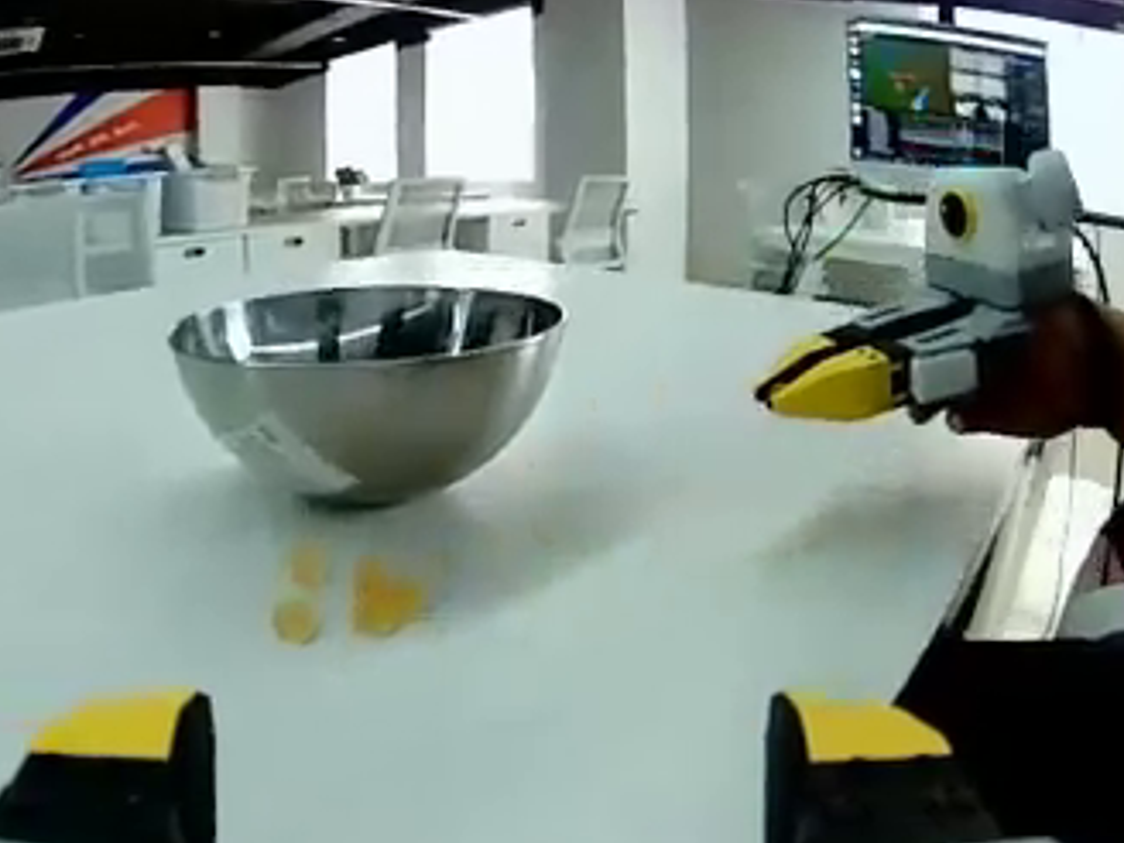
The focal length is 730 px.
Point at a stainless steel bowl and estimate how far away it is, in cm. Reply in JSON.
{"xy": [358, 392], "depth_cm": 27.7}
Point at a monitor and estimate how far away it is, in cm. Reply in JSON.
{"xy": [937, 94], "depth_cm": 87.7}
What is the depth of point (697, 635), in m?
0.243
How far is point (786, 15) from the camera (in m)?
4.416
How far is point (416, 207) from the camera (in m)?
3.028
